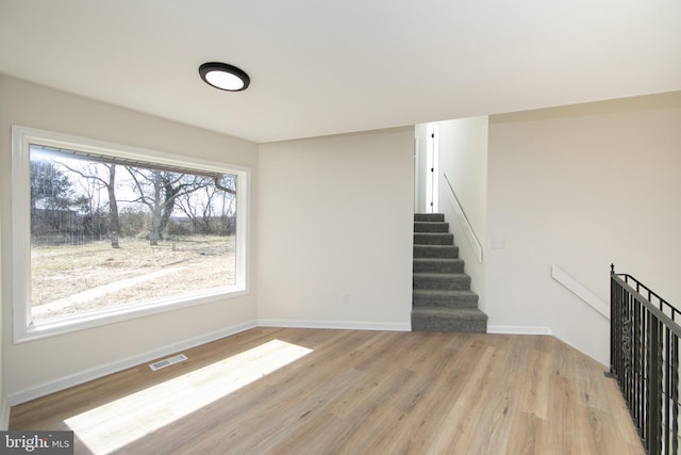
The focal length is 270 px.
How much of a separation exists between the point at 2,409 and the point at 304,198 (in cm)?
295

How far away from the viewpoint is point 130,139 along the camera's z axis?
8.18 feet

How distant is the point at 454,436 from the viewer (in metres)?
1.75

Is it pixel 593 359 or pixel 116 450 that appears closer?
pixel 116 450

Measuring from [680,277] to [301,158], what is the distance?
14.1 ft

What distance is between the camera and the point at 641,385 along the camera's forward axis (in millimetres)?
1854

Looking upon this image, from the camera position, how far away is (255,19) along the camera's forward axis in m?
1.33

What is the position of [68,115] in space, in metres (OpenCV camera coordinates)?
(-2.15, -0.88, 2.17)

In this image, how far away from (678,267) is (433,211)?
3527 mm

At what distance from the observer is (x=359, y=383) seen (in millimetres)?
2318

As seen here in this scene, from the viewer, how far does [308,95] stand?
212 cm

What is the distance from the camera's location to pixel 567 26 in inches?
52.8

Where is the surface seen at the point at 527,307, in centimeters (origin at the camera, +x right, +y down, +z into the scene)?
(227, 97, 333)

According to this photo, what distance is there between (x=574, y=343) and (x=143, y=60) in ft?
15.6

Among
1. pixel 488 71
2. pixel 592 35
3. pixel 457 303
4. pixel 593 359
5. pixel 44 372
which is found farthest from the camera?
pixel 457 303

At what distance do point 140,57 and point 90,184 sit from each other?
142 cm

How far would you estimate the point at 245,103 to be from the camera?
2.30 metres

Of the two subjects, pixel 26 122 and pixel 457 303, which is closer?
pixel 26 122

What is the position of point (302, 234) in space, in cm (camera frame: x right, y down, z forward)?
(-49, 10, 357)

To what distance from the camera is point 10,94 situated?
6.33 feet

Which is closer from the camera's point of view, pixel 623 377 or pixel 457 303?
pixel 623 377

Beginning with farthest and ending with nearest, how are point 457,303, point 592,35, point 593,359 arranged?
point 457,303, point 593,359, point 592,35

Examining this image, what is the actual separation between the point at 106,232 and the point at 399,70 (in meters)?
2.86
